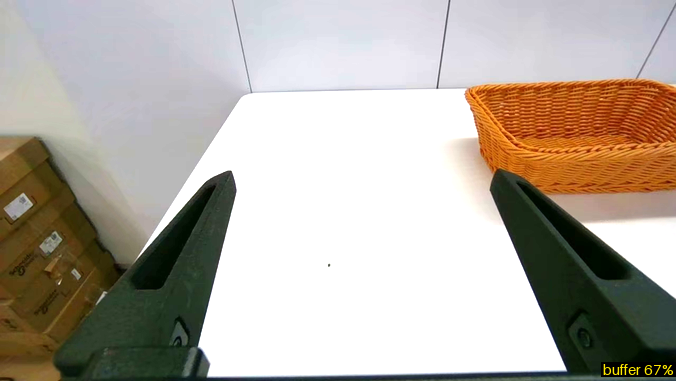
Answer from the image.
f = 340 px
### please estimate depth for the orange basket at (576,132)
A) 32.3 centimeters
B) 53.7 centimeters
B

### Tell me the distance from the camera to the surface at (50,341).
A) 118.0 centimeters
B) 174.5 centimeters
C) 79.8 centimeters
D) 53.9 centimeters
C

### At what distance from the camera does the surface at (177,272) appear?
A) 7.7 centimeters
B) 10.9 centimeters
A

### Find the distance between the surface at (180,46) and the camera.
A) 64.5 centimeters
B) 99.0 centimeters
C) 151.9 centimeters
A

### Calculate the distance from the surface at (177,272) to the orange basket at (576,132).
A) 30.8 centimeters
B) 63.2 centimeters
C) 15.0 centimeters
B

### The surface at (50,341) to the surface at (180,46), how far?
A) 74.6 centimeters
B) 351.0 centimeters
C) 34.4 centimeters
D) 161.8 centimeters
A

